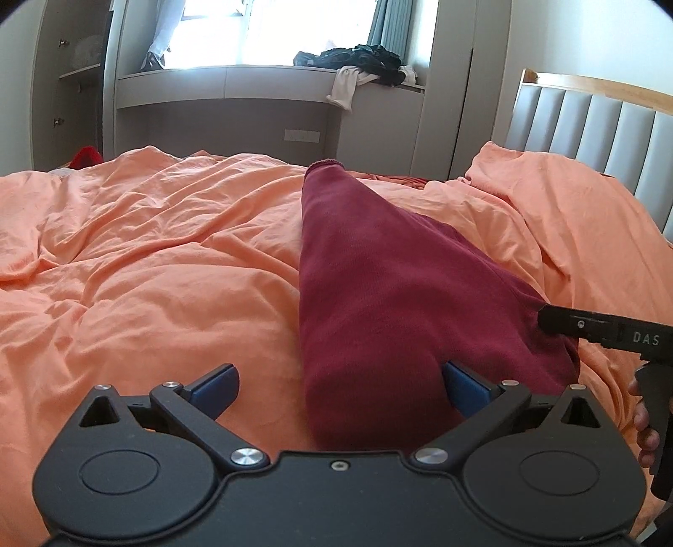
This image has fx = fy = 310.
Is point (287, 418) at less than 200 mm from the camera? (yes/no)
Yes.
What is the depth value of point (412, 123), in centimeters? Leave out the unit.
164.7
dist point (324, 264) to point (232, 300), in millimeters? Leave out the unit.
65
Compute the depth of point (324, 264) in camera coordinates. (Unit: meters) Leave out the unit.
0.187
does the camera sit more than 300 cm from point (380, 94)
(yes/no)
No.
